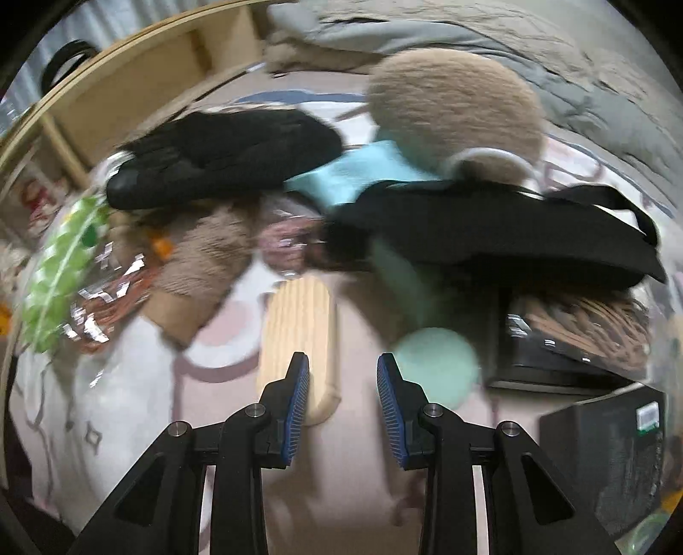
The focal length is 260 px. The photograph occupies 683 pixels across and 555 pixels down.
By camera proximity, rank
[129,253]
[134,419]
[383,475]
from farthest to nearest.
[129,253] → [134,419] → [383,475]

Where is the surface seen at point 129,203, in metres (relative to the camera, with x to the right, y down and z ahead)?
(-0.175, -0.074, 0.153)

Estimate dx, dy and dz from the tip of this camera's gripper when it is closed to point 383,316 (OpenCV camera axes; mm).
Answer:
(25, -22, 40)

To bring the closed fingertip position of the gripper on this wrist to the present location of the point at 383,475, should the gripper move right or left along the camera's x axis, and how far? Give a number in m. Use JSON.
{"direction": "right", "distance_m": 0.020}

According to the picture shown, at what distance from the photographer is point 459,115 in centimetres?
13.1

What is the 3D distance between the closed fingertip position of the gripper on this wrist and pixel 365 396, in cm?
3.0

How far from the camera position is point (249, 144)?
161 millimetres

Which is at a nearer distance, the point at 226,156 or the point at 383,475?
the point at 383,475

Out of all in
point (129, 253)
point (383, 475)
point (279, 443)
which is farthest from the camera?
point (129, 253)

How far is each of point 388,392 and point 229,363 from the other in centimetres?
12.1

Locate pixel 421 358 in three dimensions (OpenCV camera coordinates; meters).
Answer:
(0.041, 0.034, 0.132)

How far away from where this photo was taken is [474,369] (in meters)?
0.127

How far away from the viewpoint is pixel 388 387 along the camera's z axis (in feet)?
0.300

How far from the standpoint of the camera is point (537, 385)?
112mm

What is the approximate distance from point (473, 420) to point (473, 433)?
0.075 metres

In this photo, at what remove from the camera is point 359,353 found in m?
0.159

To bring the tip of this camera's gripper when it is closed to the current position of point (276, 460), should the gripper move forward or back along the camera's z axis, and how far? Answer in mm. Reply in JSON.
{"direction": "back", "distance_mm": 65}

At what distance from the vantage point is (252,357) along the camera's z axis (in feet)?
0.541

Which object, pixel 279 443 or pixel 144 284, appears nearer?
pixel 279 443

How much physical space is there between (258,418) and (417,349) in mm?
91

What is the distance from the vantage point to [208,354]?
0.169m

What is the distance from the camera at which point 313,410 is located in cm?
12.1

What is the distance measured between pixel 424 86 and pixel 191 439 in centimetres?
22.0

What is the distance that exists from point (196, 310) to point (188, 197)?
8.8 centimetres

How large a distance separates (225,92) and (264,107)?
0.323 metres

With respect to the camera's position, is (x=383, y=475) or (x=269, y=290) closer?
(x=383, y=475)

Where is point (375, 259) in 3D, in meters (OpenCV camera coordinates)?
(0.018, -0.019, 0.147)
